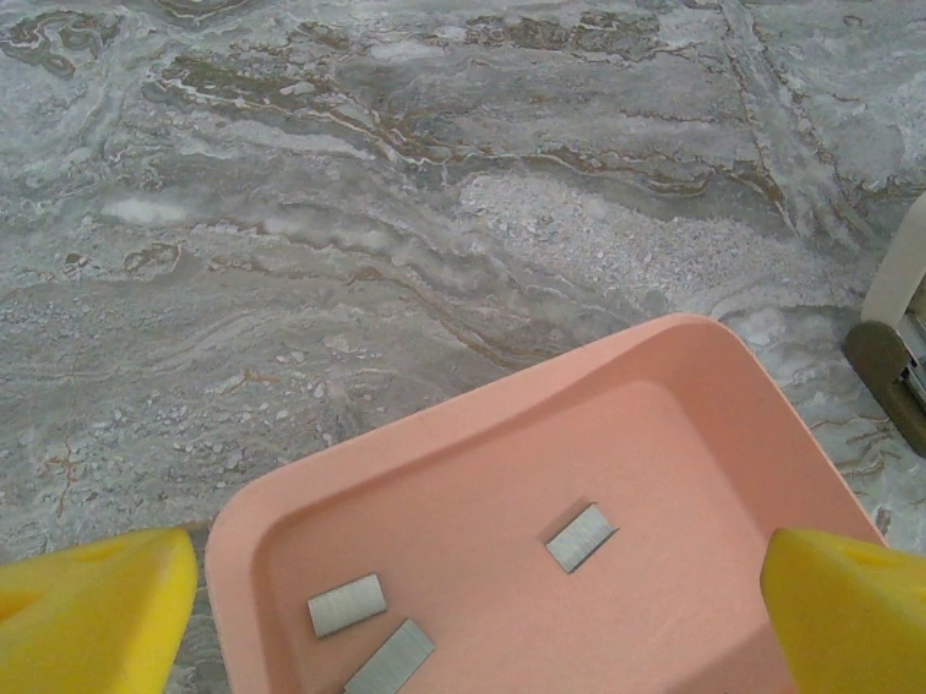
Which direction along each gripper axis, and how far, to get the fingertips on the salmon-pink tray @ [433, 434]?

1.4 centimeters left, 3.3 centimeters down and 8.5 centimeters forward

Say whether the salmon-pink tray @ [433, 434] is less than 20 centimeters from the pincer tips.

yes

